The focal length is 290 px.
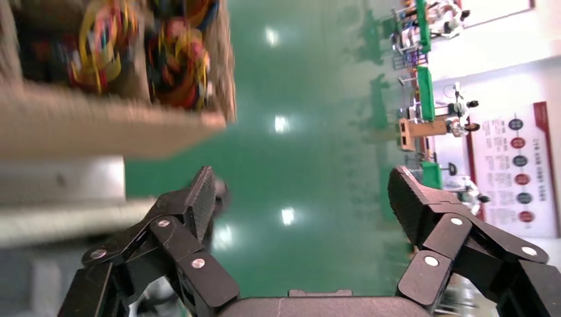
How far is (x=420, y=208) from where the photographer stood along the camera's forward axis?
115mm

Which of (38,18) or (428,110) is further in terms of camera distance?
(428,110)

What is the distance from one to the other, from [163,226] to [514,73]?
4.84 metres

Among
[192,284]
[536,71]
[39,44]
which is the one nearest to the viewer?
[192,284]

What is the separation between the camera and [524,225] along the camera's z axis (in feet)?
12.16

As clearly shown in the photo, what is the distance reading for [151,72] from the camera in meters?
0.30

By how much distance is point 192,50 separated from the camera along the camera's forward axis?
0.892ft

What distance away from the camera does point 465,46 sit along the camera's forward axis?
12.806 feet

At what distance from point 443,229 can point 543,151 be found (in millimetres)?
4762

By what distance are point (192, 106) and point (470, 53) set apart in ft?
15.32

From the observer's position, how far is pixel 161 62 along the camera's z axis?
0.990 feet

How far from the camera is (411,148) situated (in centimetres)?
367.5

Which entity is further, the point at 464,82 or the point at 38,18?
the point at 464,82

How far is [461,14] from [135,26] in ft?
14.83

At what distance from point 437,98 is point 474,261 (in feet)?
14.44

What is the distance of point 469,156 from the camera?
3.93 m

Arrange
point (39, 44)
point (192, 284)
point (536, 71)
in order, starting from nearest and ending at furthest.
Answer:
point (192, 284) < point (39, 44) < point (536, 71)

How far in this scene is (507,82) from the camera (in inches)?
146.47

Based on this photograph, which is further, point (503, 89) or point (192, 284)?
point (503, 89)

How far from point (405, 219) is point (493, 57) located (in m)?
4.76

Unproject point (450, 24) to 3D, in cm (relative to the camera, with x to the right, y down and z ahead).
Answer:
(218.6, -178.9, 370.7)

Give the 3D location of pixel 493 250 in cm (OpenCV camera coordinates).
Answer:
(6.9, 2.9, 9.3)

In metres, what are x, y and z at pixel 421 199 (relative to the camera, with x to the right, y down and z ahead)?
(0.056, 0.015, 0.116)
